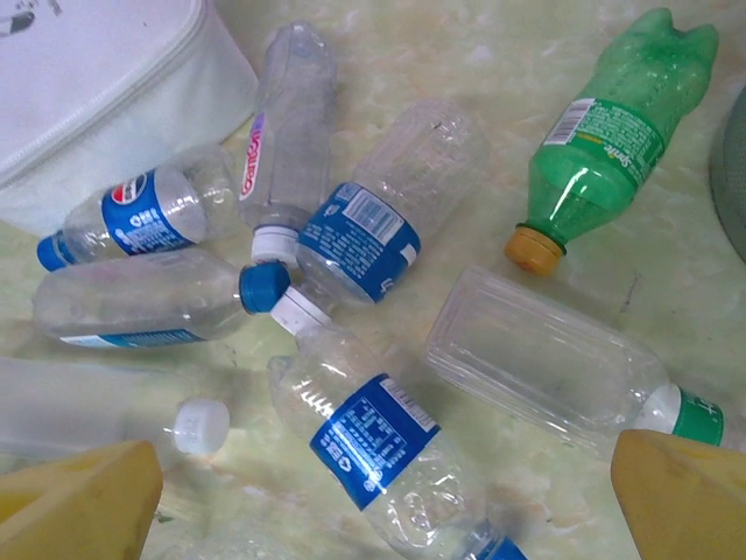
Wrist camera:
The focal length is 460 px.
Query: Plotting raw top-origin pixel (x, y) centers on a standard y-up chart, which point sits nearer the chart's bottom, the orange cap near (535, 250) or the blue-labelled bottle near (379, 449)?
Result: the orange cap
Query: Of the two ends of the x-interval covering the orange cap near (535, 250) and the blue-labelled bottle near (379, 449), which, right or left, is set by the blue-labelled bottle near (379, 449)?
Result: left
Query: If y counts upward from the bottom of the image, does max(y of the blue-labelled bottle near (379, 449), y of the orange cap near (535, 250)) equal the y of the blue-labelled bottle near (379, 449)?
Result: no
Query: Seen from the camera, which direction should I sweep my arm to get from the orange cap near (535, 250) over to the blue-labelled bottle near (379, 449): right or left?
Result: left
